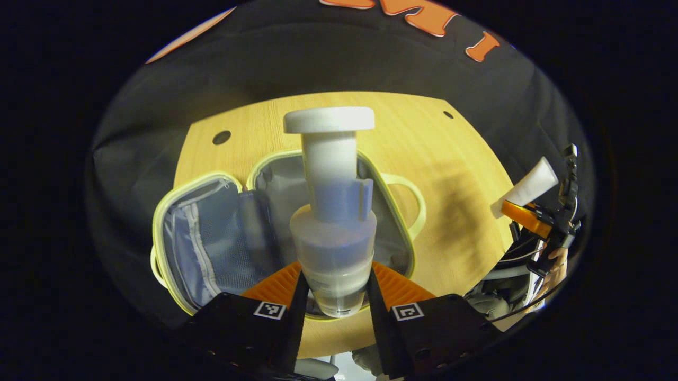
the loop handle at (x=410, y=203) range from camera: 37.9 centimeters
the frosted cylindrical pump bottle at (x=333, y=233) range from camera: 8.1 centimeters
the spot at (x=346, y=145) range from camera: 6.8 centimeters
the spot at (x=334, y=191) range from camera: 7.6 centimeters
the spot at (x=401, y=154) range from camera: 44.3 centimeters
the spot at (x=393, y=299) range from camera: 7.8 centimeters
